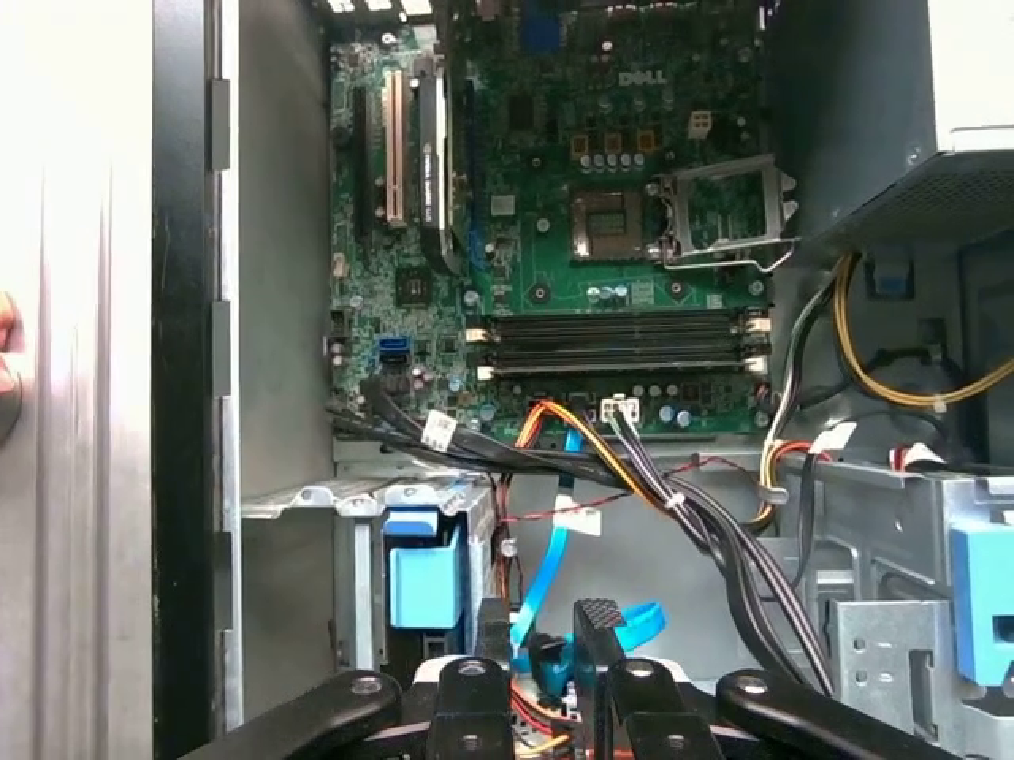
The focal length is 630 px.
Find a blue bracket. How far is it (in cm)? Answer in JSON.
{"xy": [979, 545], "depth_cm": 18.4}
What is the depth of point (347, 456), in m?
0.361
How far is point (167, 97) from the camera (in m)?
0.205
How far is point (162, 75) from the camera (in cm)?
20.5
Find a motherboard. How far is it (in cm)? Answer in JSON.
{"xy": [561, 209], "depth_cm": 35.2}
